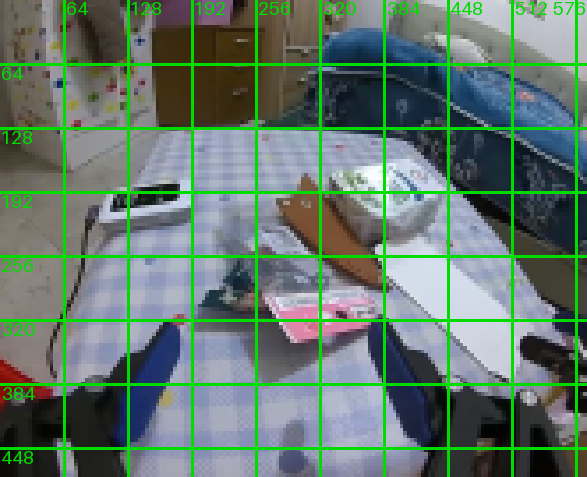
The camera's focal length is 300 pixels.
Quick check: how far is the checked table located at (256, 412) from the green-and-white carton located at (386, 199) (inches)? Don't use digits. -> eight inches
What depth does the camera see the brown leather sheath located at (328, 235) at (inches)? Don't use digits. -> ten inches
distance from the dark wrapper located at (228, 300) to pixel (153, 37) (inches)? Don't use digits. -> sixty-four inches
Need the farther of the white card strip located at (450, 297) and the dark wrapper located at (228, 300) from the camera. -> the white card strip
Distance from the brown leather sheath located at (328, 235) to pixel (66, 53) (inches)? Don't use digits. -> fifty-four inches
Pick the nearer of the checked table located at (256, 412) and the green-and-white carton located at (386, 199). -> the checked table
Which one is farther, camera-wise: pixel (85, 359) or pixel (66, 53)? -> pixel (66, 53)
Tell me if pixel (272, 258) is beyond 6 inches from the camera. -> yes
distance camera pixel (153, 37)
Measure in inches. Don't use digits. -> forty-six inches
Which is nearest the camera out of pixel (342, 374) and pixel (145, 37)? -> pixel (342, 374)
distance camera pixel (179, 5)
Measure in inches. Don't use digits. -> forty inches
